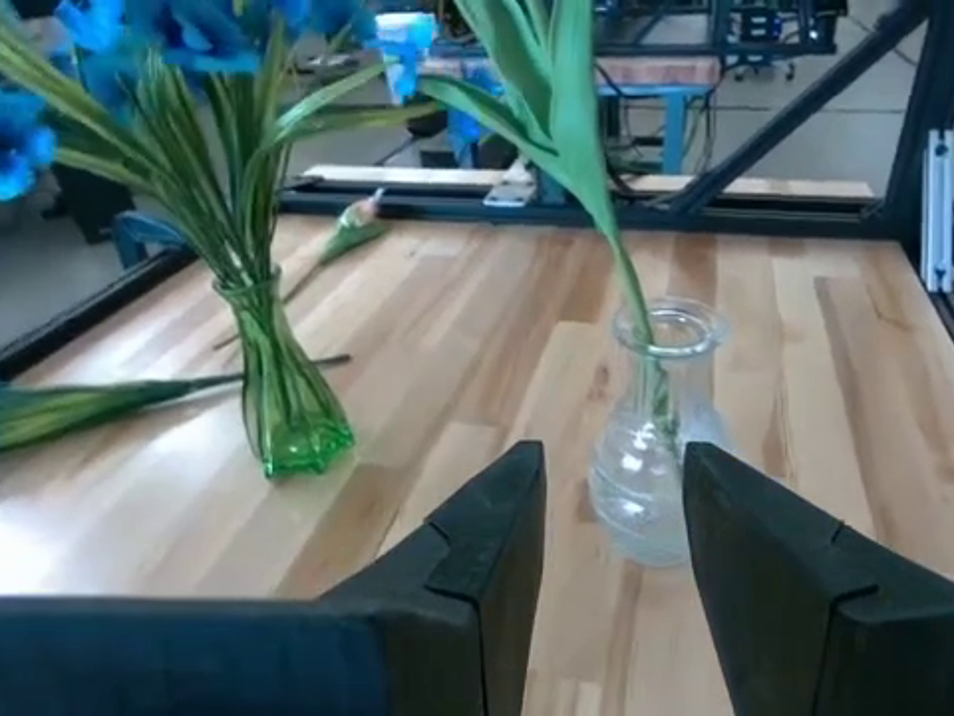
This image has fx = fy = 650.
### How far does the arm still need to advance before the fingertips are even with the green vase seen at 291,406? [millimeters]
271mm

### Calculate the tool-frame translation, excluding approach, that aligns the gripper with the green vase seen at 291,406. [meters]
left 0.181m, down 0.106m

